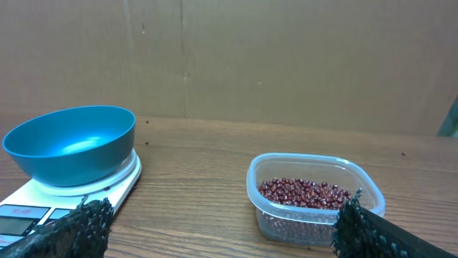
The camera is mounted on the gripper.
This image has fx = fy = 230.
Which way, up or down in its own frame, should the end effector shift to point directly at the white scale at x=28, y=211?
Move the gripper down.
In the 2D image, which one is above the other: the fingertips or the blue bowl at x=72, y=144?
The blue bowl at x=72, y=144 appears above the fingertips in the 2D image.
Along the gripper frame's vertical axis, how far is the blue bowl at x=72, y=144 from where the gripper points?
Move 12.1 cm down.
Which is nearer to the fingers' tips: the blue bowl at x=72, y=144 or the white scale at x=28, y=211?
My pick is the white scale.
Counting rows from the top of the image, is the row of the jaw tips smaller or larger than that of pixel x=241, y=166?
The row number is larger for the jaw tips.
